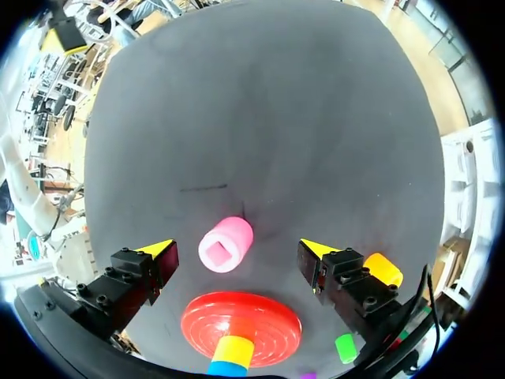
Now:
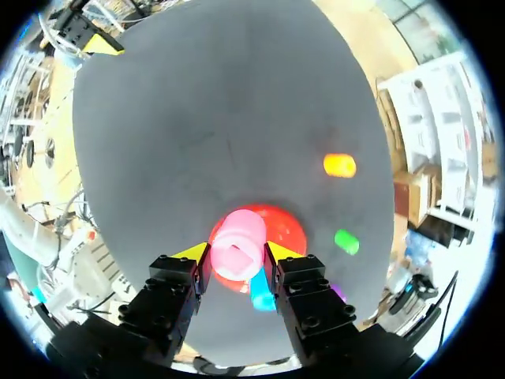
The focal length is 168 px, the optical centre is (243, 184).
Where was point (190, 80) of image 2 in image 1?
[212, 98]
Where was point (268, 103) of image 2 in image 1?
[319, 161]
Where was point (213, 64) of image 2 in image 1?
[250, 79]
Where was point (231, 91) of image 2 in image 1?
[266, 129]
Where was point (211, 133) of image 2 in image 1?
[221, 186]
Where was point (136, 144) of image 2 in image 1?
[132, 166]
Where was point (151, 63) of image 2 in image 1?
[174, 64]
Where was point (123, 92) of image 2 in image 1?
[136, 94]
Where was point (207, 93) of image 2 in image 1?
[231, 123]
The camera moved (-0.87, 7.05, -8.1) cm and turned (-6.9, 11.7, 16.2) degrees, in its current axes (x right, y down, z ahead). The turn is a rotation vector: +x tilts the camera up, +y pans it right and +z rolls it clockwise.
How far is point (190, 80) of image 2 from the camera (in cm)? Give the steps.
In image 1: (212, 98)
Lens distortion: too large to triangulate
Depth ≈ 22.4 cm
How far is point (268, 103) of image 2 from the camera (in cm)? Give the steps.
In image 1: (319, 161)
Lens distortion: too large to triangulate
Depth ≈ 23.4 cm
